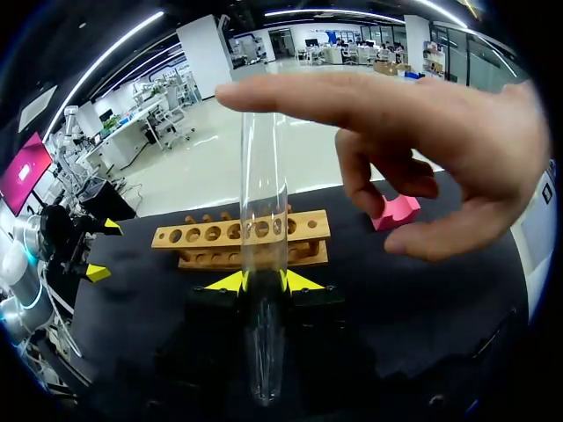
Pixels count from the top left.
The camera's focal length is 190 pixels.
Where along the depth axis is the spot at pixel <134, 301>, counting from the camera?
0.248 metres

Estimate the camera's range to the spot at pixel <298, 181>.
1.554 metres

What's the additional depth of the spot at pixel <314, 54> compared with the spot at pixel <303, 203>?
4.145 metres

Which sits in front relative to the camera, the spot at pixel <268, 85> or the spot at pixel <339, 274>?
the spot at pixel <268, 85>

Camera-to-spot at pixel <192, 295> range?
0.082 metres

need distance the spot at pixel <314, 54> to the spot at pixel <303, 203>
6.557 metres

